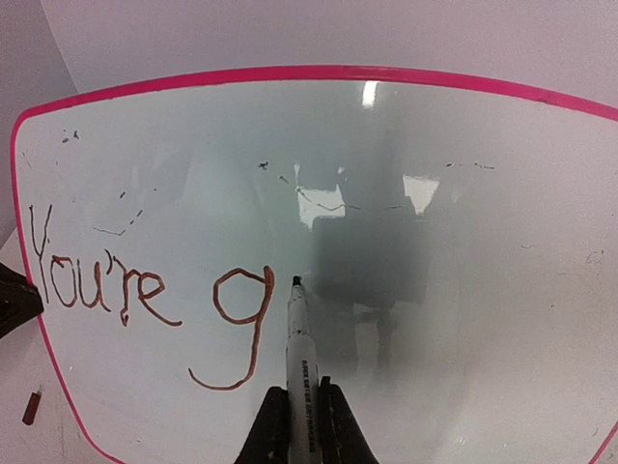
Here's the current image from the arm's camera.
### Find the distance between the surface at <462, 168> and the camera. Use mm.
117 mm.

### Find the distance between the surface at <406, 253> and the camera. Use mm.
130 mm.

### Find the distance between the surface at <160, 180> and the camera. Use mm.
144 mm.

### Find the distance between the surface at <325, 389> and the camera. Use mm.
84 mm.

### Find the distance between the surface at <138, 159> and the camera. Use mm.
144 mm.

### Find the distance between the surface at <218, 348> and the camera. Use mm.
161 mm.

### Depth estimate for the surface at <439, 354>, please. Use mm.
138 mm or so.

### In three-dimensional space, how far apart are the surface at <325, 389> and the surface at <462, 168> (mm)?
Roughly 93 mm.

